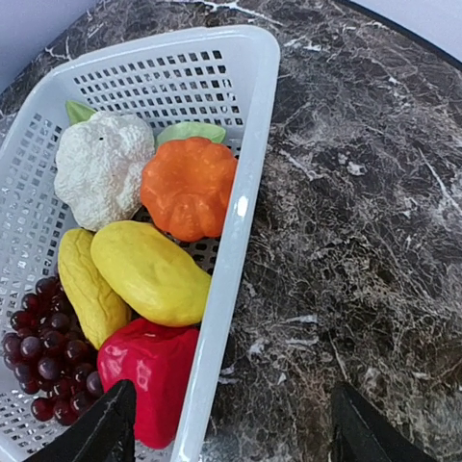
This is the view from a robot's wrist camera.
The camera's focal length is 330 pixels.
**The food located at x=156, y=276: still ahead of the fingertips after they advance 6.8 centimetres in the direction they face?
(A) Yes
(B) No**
A

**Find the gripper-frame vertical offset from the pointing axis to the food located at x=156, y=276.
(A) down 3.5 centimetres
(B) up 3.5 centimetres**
A

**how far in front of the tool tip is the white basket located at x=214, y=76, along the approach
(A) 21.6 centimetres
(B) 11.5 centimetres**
A

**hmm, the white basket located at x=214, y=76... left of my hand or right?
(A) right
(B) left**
B

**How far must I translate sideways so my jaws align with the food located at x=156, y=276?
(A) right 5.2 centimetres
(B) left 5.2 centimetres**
B

